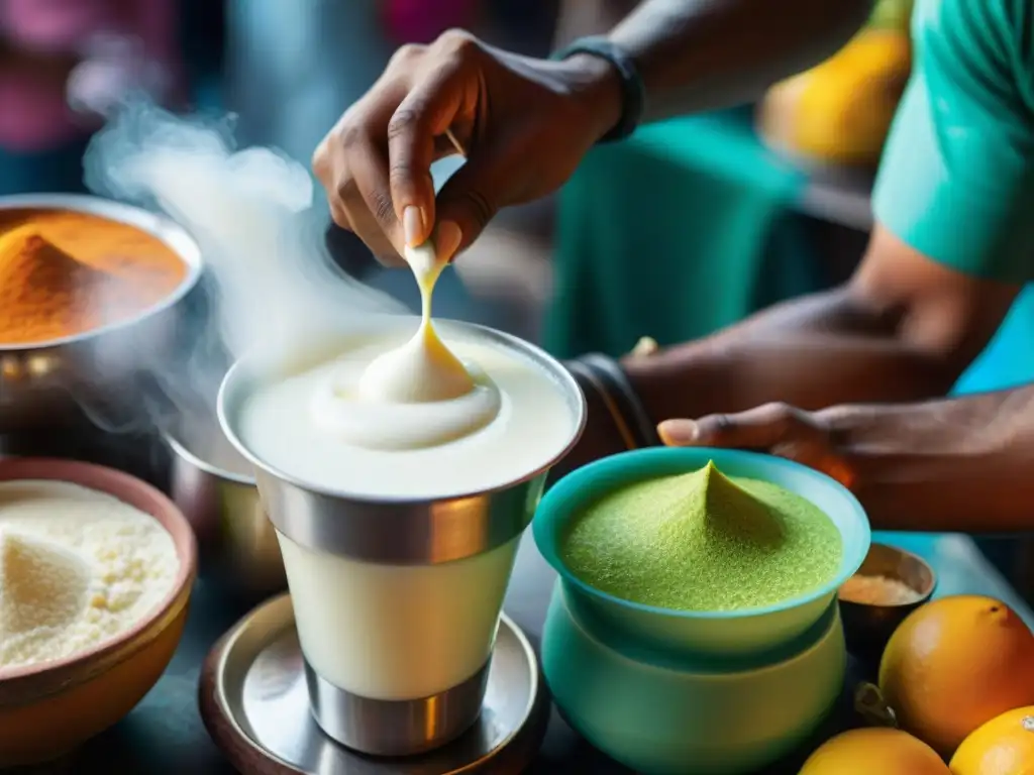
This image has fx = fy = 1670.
The real-world length of the teal plastic container at (700, 625) comes to approximately 122 mm.
From one end to the other, the stainless steel cup is roughly 156 mm.
The teal plastic container at (700, 625) lies at roughly 600 mm from the camera.
Measured point to point, the small metal bowl at (223, 510) and the stainless steel cup at (402, 569) are 147 mm apart.
Comparing the small metal bowl at (223, 510) with the stainless steel cup, the nearer to the camera is the stainless steel cup.
